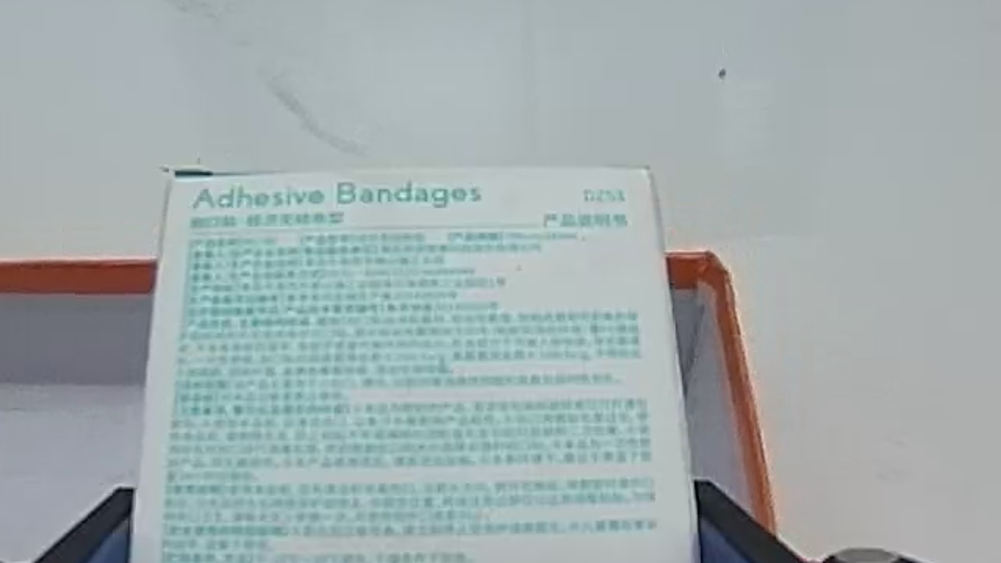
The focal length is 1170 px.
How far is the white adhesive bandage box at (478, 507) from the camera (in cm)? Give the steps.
Physical size ≈ 6.2 cm
Endpoints: (134, 504), (694, 509)
Size in the image = sqrt((694 - 134)^2 + (509 - 504)^2) = 560 px
Distance = focal length * physical size / size in the image = 1170 * 6.2 / 560 = 13.0 cm
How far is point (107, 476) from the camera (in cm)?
29.0
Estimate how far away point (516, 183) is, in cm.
14.6
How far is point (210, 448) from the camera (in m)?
0.13
